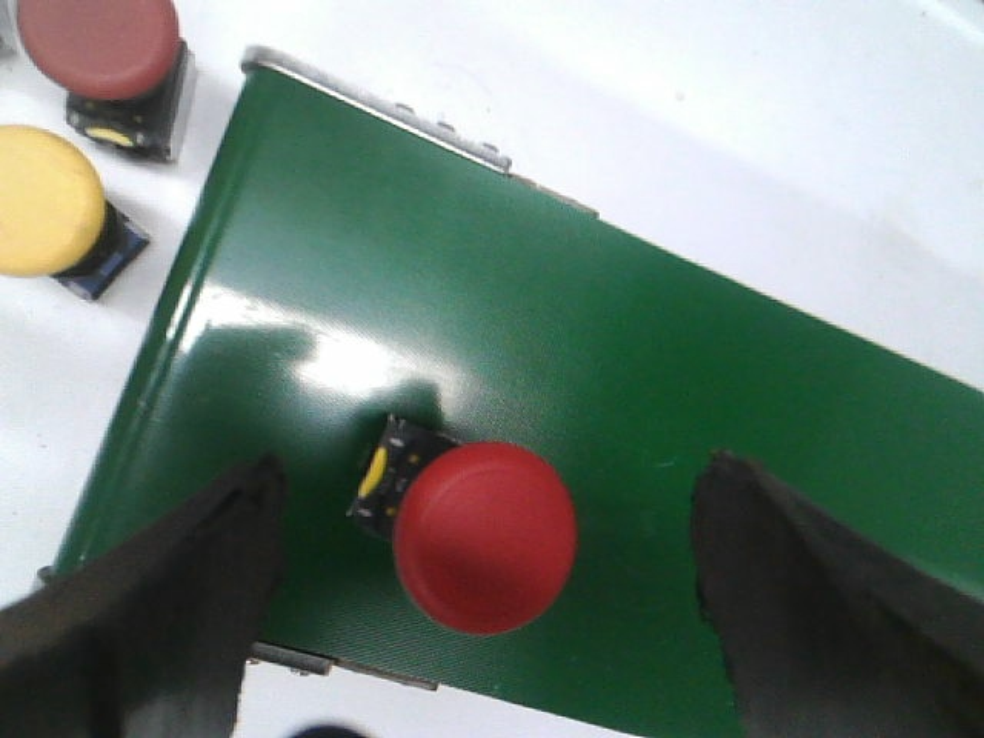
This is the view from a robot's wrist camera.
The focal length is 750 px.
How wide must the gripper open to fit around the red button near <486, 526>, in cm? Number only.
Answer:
3.7
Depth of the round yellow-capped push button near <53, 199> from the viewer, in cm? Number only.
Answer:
19.2
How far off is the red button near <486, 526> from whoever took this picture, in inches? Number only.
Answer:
5.9
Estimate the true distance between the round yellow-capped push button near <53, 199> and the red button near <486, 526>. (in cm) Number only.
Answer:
13.8
